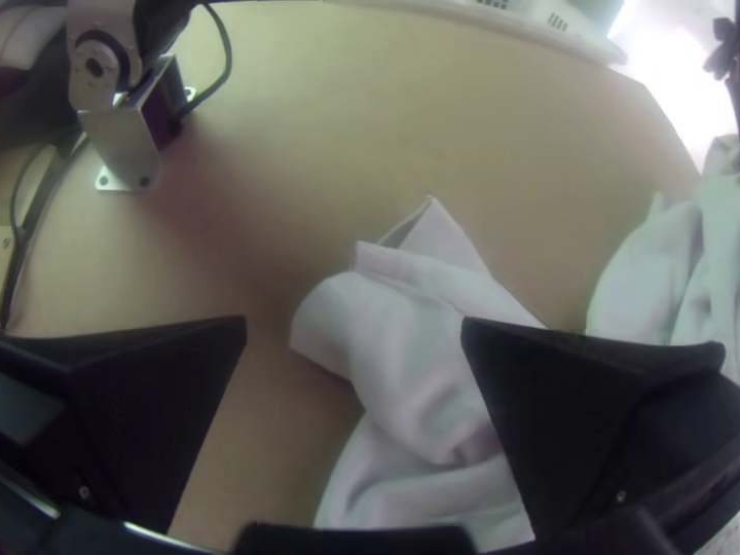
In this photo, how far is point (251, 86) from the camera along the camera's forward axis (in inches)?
10.23

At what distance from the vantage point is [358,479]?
0.513ft

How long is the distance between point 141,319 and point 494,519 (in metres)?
0.22

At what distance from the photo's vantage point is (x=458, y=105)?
0.28 meters

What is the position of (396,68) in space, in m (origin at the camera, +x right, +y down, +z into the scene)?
(0.027, -0.197, 0.293)

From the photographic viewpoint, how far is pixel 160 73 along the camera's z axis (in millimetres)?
181

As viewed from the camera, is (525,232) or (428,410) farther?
(525,232)

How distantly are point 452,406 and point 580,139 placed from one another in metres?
0.30

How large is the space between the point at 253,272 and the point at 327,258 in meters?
0.04

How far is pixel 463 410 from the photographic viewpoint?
15.4 centimetres

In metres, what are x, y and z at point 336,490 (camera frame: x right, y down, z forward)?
(-0.015, 0.109, 0.155)

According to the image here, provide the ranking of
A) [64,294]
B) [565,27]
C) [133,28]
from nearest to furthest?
[133,28], [64,294], [565,27]

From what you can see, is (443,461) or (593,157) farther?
(593,157)

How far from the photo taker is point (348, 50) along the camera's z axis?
0.972 feet

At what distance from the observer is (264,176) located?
0.23 meters

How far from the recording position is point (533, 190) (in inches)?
9.98

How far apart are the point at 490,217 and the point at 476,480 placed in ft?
0.56

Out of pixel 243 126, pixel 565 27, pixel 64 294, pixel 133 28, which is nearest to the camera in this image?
pixel 133 28

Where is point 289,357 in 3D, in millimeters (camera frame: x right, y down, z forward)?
(-43, 43, 183)

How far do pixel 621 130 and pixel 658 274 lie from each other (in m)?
0.21

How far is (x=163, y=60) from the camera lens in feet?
0.61

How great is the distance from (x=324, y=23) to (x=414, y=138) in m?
0.20

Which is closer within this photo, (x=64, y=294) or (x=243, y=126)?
(x=64, y=294)
